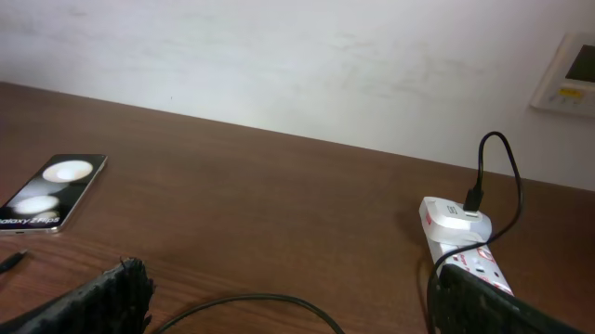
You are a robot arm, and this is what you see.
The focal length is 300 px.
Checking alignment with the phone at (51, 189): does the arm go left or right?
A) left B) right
A
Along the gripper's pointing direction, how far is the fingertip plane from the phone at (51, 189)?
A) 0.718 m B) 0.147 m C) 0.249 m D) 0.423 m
C
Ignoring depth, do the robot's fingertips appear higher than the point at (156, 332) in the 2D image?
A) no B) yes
B
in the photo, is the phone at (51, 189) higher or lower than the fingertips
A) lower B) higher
B
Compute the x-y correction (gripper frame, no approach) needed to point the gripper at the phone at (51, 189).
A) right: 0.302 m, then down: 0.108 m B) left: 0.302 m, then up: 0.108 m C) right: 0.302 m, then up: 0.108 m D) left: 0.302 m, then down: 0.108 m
D
